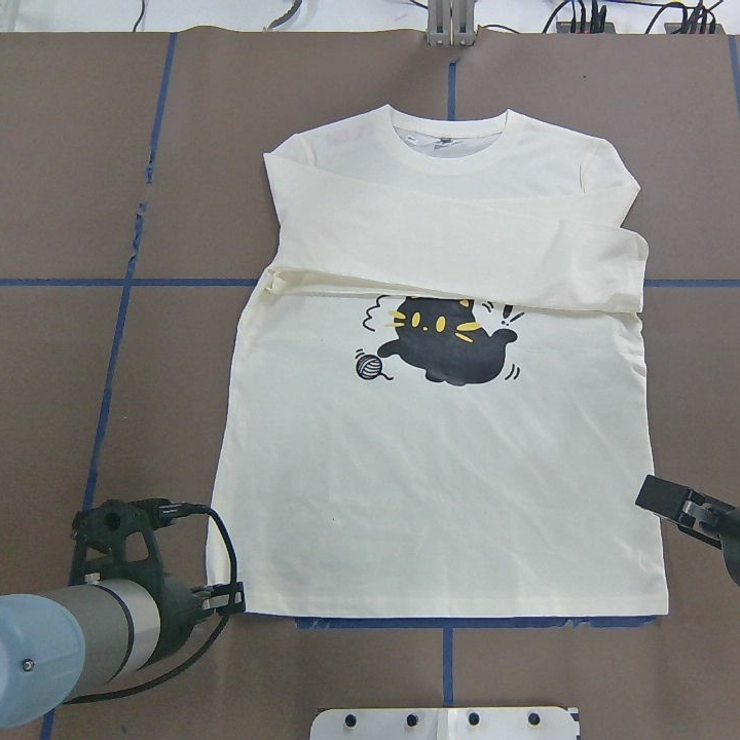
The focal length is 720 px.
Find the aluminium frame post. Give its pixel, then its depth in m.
(450, 23), 0.991 m
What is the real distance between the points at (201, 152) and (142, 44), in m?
0.217
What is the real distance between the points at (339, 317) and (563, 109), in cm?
42.8
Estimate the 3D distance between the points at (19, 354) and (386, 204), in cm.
47.8
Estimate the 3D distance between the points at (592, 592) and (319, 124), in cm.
69.7
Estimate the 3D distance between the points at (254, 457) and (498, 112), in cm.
56.4
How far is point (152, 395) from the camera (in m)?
0.839
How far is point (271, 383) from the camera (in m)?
0.850
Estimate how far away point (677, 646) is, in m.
0.753
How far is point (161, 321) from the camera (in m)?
0.873
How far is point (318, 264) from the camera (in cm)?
88.3
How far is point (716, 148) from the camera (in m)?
0.978
